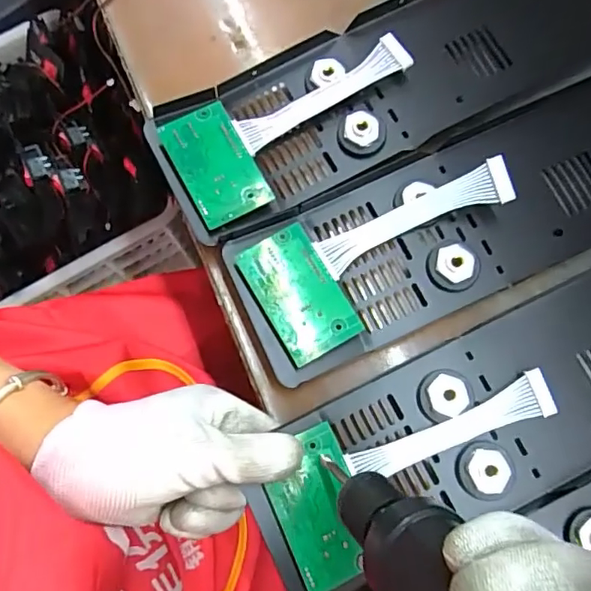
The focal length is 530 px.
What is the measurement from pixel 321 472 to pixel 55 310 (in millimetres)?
313

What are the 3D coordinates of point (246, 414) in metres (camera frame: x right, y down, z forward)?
(-0.027, 0.065, 0.290)

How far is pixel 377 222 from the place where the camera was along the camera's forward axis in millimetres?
321

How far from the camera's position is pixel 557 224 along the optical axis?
0.324 metres

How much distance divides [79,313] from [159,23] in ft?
0.817

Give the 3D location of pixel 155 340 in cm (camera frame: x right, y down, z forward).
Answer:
(-12.1, 3.9, 46.1)

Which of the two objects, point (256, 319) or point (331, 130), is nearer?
point (256, 319)

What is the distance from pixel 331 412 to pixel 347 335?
0.044 m

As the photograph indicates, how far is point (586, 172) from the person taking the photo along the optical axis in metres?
0.330

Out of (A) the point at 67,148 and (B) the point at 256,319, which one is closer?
(B) the point at 256,319

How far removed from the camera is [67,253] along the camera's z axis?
80.7 cm

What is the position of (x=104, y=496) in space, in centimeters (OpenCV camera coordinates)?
(-8.9, 9.4, 24.8)

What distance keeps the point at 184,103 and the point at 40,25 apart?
0.679m

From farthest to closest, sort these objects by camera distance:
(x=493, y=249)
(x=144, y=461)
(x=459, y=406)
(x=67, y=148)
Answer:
(x=67, y=148) > (x=493, y=249) > (x=459, y=406) > (x=144, y=461)

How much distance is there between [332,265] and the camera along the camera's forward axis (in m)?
0.314

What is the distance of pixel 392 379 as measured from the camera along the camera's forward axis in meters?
0.303

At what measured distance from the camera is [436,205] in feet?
1.035

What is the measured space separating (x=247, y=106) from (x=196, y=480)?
0.796 ft

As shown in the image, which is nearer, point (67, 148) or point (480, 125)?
point (480, 125)

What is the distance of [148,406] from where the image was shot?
0.275 metres

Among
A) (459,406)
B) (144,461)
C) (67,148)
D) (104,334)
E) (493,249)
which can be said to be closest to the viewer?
(144,461)

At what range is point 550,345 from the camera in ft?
1.006

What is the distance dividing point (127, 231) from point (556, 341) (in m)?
0.657
